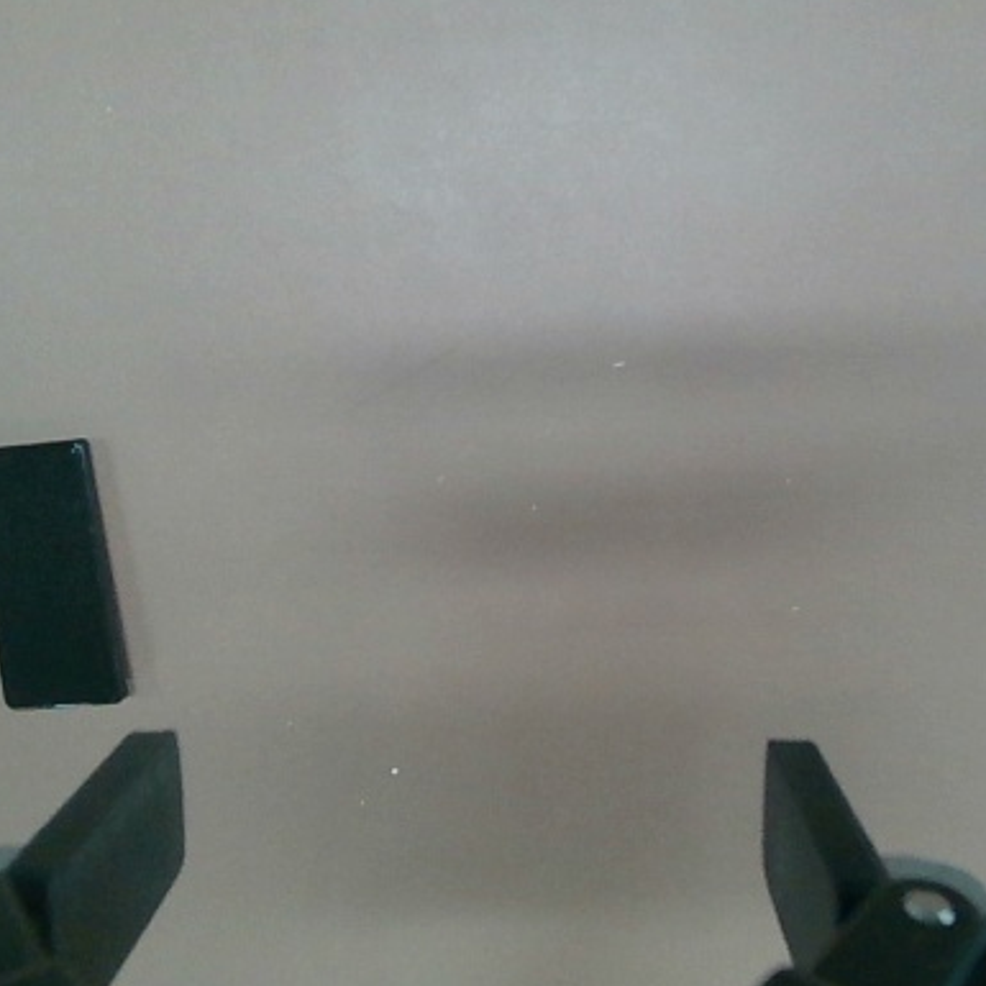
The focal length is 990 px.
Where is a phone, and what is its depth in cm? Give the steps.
Position in the image: (44, 569)
Opposite edges: (24, 446), (70, 703)
Span in the image = √((70 - 24)² + (703 - 446)²) = 261 px
Actual span ≈ 15.5 cm
Depth = focal length · actual span / span in the image = 990 · 15.5 / 261 = 58.8 cm
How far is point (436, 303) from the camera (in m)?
0.546
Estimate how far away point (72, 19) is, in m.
0.526
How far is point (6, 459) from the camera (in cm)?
56.2
